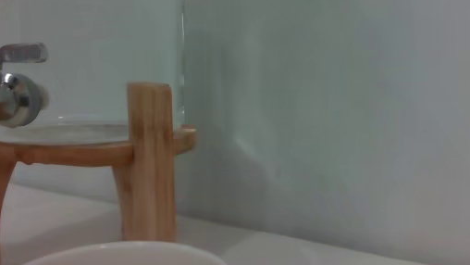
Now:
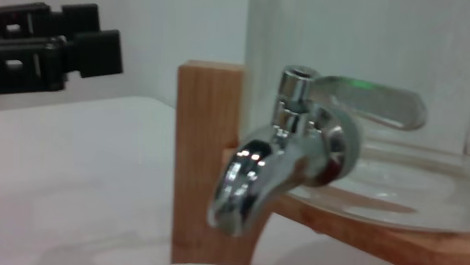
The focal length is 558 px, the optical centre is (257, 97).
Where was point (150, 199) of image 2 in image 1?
out of view
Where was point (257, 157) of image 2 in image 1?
out of view
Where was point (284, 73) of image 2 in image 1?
out of view
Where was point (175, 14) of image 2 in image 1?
out of view
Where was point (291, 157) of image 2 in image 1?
out of view
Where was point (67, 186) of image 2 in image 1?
out of view
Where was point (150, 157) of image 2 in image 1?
out of view
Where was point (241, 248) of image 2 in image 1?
out of view
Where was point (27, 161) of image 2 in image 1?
out of view
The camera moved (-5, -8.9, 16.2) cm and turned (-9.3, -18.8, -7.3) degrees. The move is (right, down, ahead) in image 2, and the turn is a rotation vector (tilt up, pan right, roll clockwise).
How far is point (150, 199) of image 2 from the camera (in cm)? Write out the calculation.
Same point in image 1: out of view, so can't triangulate
Depth ≈ 46.9 cm
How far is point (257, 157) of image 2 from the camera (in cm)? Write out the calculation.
Same point in image 1: out of view, so can't triangulate
Depth ≈ 19.5 cm
